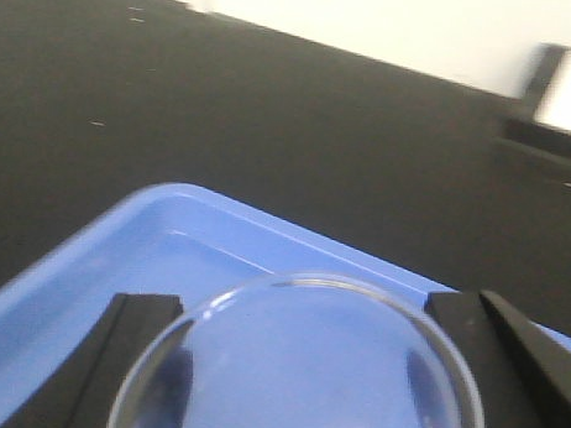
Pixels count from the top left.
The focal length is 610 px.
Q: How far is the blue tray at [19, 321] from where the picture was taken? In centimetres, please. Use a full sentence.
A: From where the picture was taken, the blue tray at [19, 321] is about 36.7 cm away.
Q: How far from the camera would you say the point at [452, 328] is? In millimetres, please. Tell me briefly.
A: The depth of the point at [452, 328] is 102 mm.
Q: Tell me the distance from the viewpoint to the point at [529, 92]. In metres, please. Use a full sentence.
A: From the viewpoint of this photo, the point at [529, 92] is 0.585 m away.
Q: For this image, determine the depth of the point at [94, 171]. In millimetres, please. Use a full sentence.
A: Along the camera's viewing axis, the point at [94, 171] is 516 mm out.
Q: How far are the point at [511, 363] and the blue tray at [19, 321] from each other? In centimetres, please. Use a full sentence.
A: The actual distance between the point at [511, 363] and the blue tray at [19, 321] is close to 33.3 cm.
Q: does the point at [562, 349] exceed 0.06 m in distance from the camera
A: Yep
